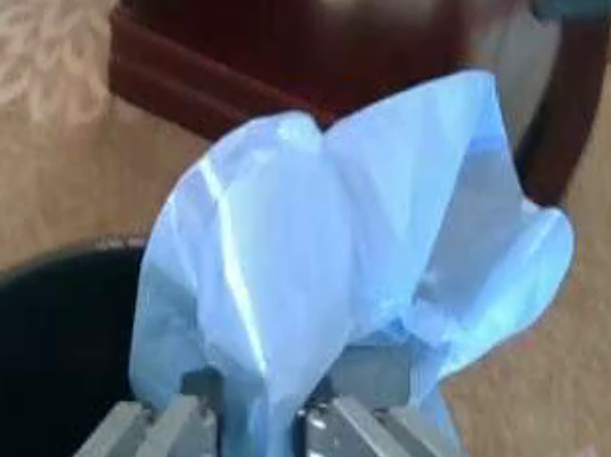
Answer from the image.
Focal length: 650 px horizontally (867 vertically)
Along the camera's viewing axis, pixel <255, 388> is 183 millimetres out.
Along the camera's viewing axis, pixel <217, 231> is 198 millimetres out.
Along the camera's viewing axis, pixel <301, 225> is 207 millimetres out.
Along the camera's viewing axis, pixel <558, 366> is 604 millimetres out.
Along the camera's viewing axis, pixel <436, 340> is 232 millimetres out.
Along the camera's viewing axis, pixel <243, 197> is 203 millimetres out.
